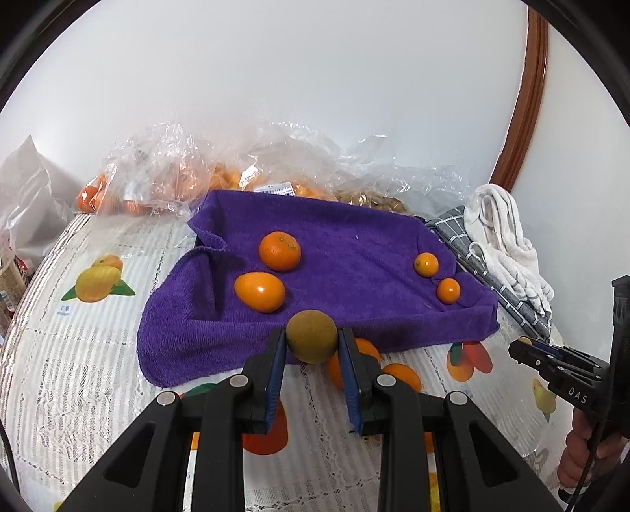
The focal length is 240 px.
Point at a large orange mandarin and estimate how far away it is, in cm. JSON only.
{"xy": [278, 249], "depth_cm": 22.3}
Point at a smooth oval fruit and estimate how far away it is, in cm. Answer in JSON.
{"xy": [261, 290], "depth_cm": 18.2}
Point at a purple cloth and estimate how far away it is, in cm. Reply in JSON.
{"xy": [355, 272], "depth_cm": 27.0}
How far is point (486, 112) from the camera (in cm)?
39.8
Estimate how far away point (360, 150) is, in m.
0.363
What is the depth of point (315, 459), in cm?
12.0
